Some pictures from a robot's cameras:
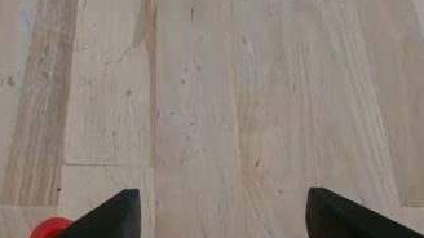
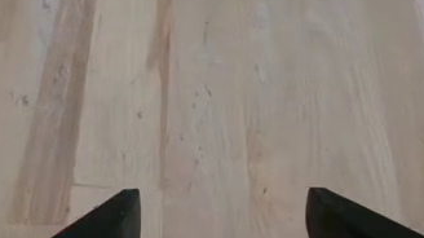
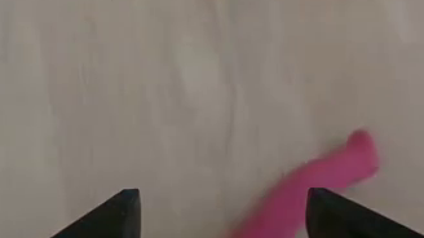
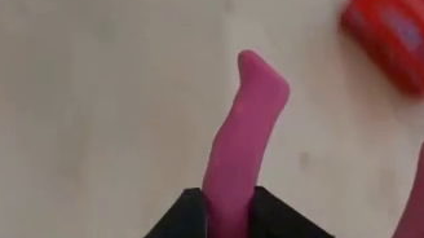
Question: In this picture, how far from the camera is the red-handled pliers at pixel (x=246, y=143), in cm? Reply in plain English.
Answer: The depth is 9.9 cm.

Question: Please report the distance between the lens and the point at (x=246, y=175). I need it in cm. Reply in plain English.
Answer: Maybe 9.8 cm.

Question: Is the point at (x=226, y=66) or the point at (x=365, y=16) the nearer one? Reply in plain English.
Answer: The point at (x=226, y=66) is closer to the camera.

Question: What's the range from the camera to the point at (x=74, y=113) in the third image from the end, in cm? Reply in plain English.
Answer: Approximately 22.2 cm.

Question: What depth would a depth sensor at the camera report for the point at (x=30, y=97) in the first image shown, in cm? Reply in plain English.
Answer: I'd estimate 21.4 cm.

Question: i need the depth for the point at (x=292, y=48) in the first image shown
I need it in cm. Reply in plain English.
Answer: It's roughly 26.9 cm from the lens.

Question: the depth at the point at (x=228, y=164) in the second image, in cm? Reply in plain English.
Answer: Its depth is about 23.1 cm.

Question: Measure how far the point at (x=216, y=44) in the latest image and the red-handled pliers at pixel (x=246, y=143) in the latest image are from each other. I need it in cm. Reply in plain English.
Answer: The distance is about 18.2 cm.

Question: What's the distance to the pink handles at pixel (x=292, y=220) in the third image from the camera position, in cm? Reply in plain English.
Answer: That's 14.5 cm.

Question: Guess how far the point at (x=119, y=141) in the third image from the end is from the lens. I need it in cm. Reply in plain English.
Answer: 22.2 cm.

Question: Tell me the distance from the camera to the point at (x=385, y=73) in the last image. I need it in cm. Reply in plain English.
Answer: Around 32.1 cm.

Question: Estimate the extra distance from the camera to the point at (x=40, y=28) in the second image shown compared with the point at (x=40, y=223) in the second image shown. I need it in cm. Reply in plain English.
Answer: Around 4.7 cm deeper.

